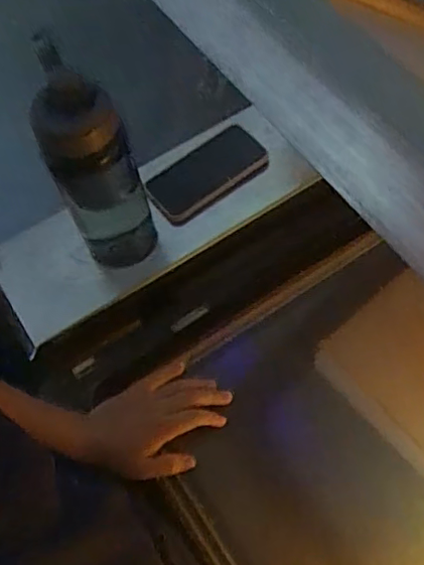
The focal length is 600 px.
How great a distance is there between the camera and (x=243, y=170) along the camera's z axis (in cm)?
77.4

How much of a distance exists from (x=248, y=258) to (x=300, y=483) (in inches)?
15.70

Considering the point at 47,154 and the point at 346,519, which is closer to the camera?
the point at 47,154

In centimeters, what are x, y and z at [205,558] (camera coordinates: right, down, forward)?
(-0.6, 27.8, 60.2)

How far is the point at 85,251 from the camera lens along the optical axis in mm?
746

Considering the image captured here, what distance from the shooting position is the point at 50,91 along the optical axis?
23.32 inches

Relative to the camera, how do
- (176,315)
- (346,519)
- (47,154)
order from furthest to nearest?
(346,519), (176,315), (47,154)

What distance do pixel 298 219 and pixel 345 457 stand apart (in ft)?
1.352

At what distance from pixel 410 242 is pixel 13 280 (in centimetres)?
65.4

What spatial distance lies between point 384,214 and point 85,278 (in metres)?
0.601

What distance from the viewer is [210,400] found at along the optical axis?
67.1 cm

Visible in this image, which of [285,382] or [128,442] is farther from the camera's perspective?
[285,382]

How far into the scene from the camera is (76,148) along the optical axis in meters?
0.565

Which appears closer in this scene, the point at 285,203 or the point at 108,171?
the point at 108,171

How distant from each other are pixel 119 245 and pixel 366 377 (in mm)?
432

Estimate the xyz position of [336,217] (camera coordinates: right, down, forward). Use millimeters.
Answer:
(157, -82, 753)

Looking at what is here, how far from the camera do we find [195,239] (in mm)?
753

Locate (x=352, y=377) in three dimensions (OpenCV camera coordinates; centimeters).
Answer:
(21.8, 14.6, 92.0)

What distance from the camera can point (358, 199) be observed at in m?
0.191

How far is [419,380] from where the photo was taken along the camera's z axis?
87.9 cm

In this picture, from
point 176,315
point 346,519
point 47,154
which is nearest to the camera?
point 47,154

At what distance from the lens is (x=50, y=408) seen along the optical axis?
2.113 ft

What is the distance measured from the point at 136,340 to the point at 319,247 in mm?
256
